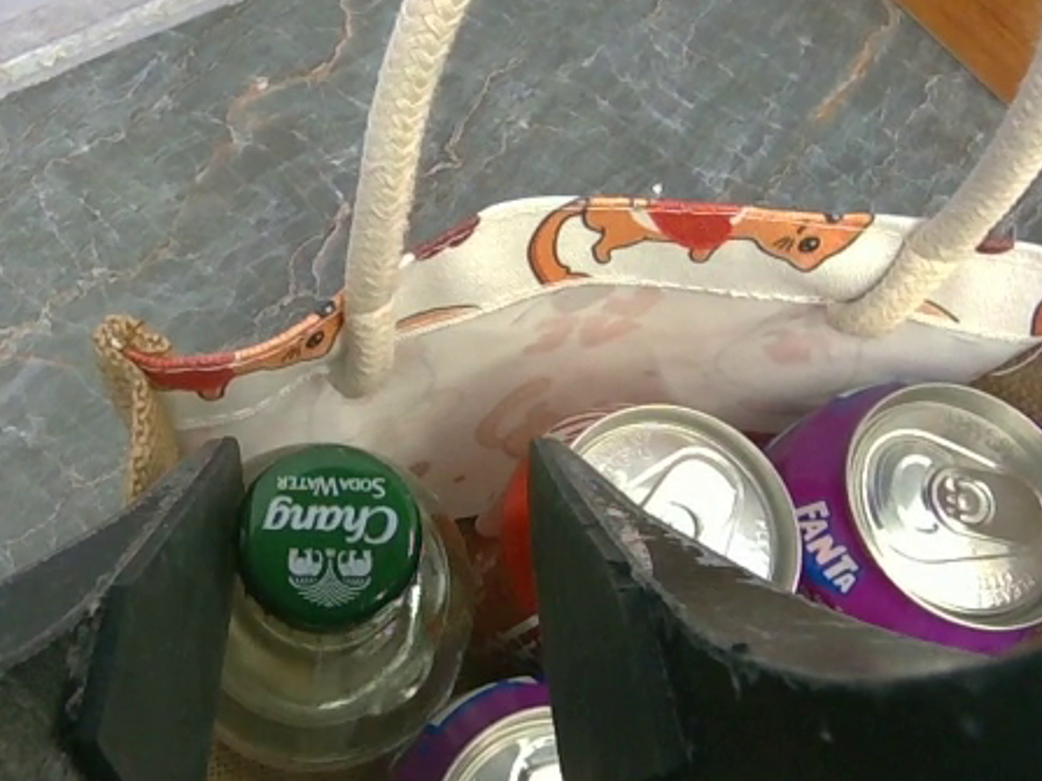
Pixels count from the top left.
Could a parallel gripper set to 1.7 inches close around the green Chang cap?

yes

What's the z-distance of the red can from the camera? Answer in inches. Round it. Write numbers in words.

eight inches

